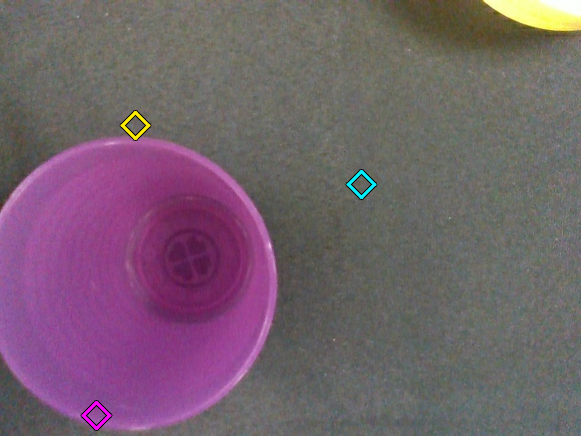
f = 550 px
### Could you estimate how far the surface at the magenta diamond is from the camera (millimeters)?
About 145 mm

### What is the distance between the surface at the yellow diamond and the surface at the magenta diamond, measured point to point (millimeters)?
About 121 mm

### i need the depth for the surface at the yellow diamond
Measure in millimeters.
About 227 mm

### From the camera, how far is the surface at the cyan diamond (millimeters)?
About 227 mm

